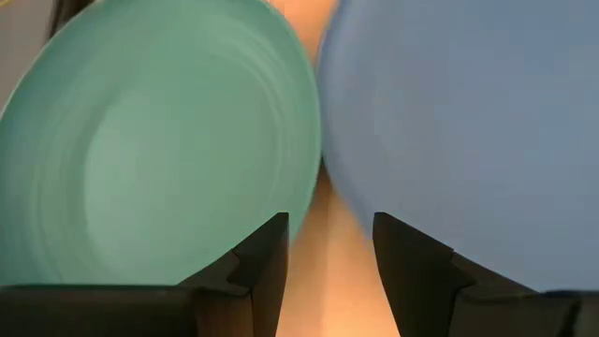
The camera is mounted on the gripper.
**From point (436,33), how far is the blue plate at (468,132)? Roughly is fine. Write numbers in words.**
six centimetres

**Give the depth of point (547,91) relative to the camera. Roughly is fine. Write numbers in words.**
sixteen centimetres

**Find the green plate and give the pixel.**
(160,151)

**depth from camera for point (138,255)
Roughly is fine. Write numbers in words.**
twenty-one centimetres

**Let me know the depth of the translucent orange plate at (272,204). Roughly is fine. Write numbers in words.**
not visible

